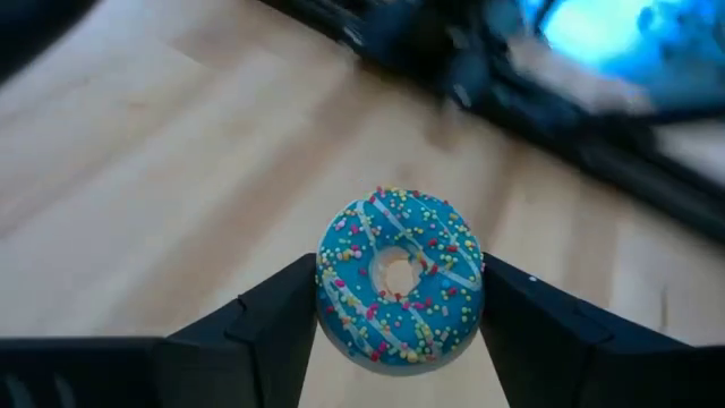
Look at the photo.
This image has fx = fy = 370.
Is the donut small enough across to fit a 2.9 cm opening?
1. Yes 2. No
2. No
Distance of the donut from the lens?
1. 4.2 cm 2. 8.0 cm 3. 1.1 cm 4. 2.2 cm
2. 8.0 cm
